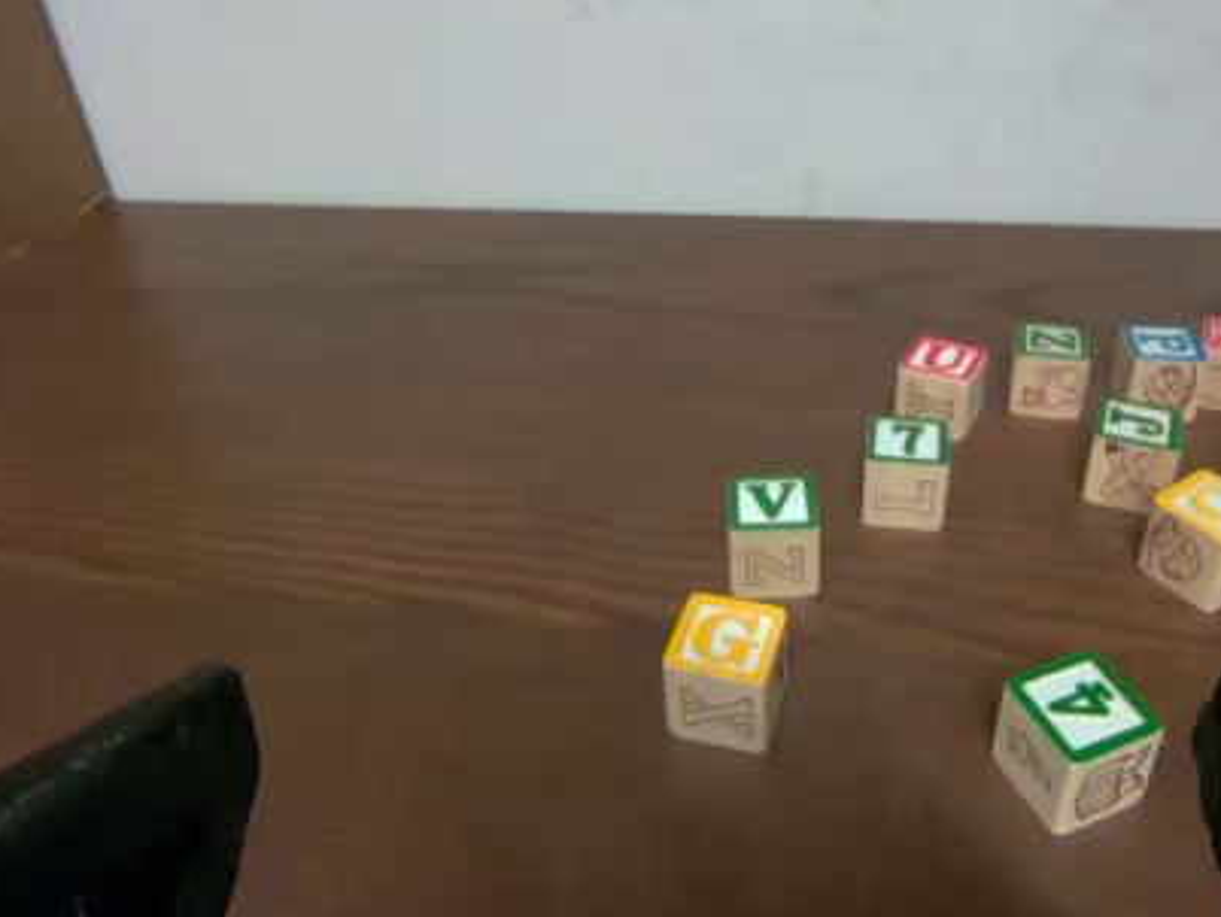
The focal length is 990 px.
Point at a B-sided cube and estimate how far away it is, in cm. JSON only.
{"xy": [1079, 733], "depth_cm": 25.3}
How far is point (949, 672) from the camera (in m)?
0.310
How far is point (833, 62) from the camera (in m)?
0.576
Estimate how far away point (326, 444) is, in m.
0.430
